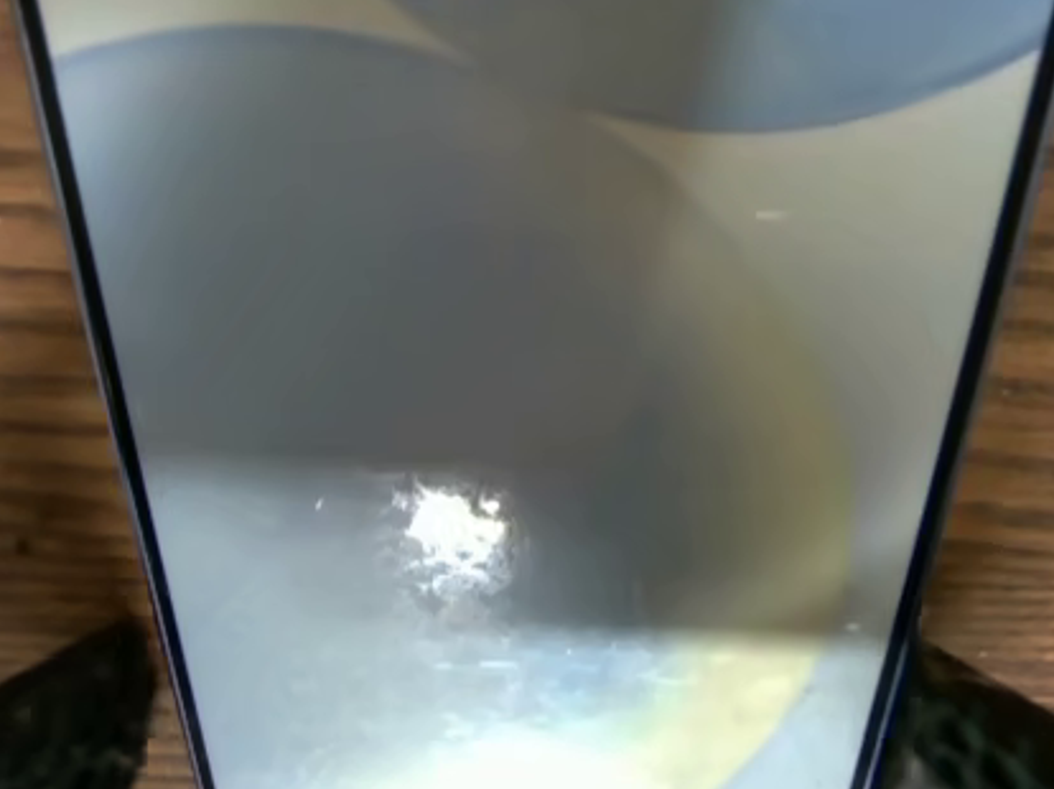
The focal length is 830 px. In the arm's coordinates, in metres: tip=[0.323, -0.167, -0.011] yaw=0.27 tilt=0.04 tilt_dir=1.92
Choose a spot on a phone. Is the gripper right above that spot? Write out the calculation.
Phone: pixel (546, 199)
Spot straight below the gripper: (507, 676)
Gap right in the picture ≈ 0.003 m
Gap up in the picture ≈ 0.055 m
Picture right, in the arm's axes = (cos(yaw), sin(yaw)) = (cos(0.27), sin(0.27)) = (0.964, 0.267)
Picture up, in the arm's axes = (-sin(yaw), cos(yaw)) = (-0.267, 0.964)
Move = gap right × picture right + gap up × picture up = 0.003 × (0.964, 0.267) + 0.055 × (-0.267, 0.964) = (-0.012, 0.054) m
Target = tip + move = (0.323, -0.167) + (-0.012, 0.054) = (0.311, -0.113) m
Length of the move = √((-0.012)² + 0.054²) = 0.055 m
Lined up (within 0.02 m)? 0.055 ≥ 0.02, so no
